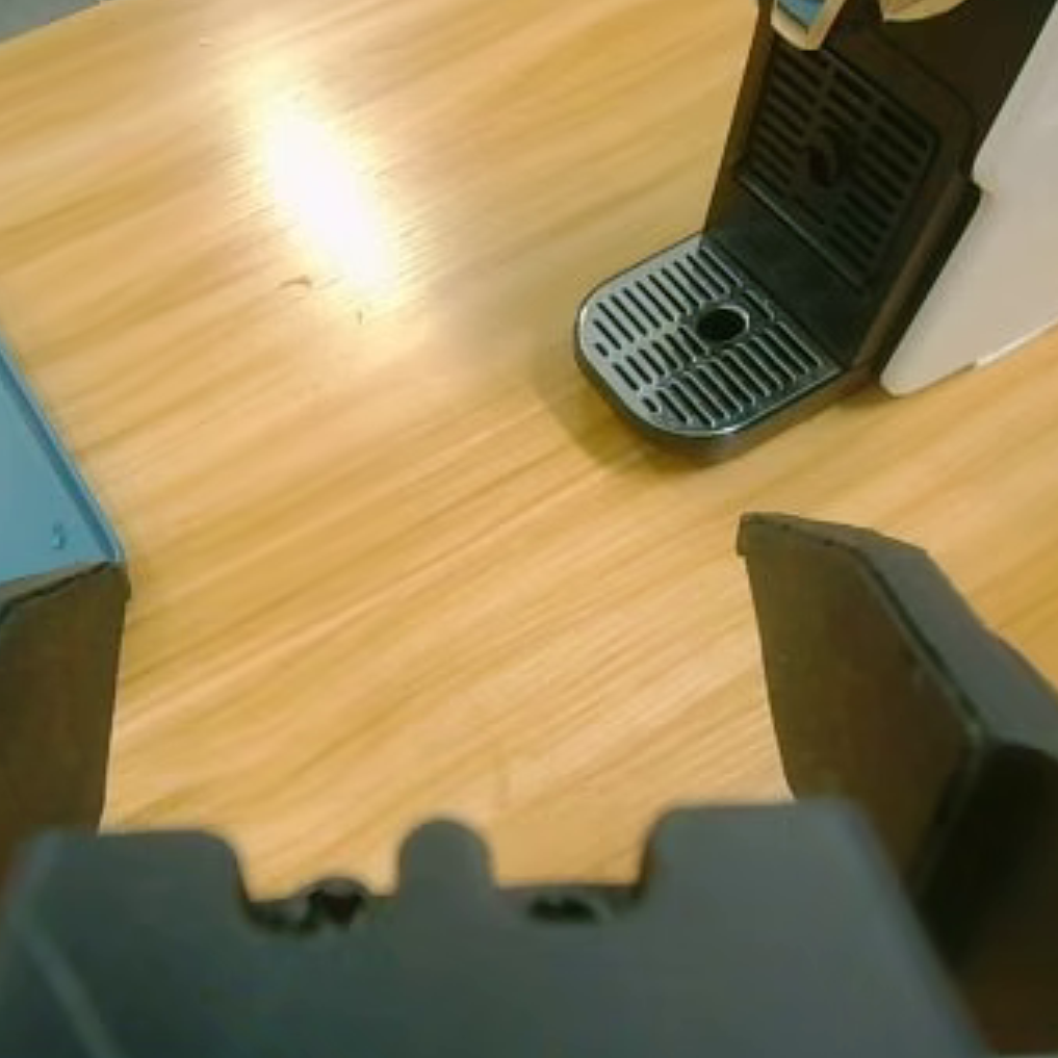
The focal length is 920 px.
How much jaw opening does the drip tray at pixel [681, 338] require?
Answer: 8 cm.
